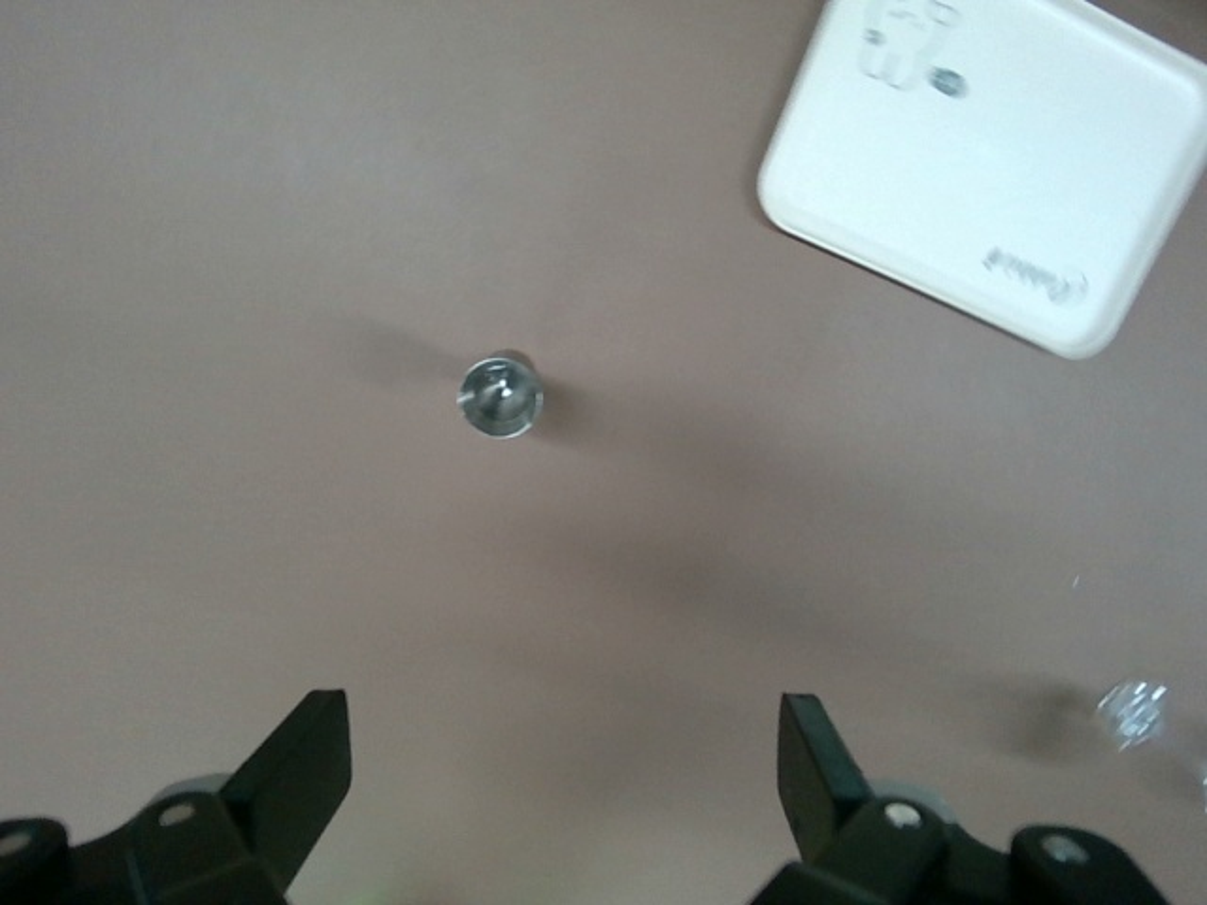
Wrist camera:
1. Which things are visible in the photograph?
The photograph shows a white object with printed markings, a small shiny metallic item, a clear glinting item at the right, and two black gripper fingers on a brownish surface.
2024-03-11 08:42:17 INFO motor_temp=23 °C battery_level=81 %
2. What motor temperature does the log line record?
23 °C.
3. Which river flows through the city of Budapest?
The Danube flows through Budapest.
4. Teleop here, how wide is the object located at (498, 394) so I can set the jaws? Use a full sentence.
The width across the object located at (498, 394) works out to 4.9 centimeters.
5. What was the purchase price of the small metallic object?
The photograph cannot show its price.
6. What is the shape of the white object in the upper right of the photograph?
It appears to be rectangular with rounded corners.
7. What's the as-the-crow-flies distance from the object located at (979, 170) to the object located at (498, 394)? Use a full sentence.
The distance from the object located at (979, 170) to the object located at (498, 394) is 39.6 centimeters.
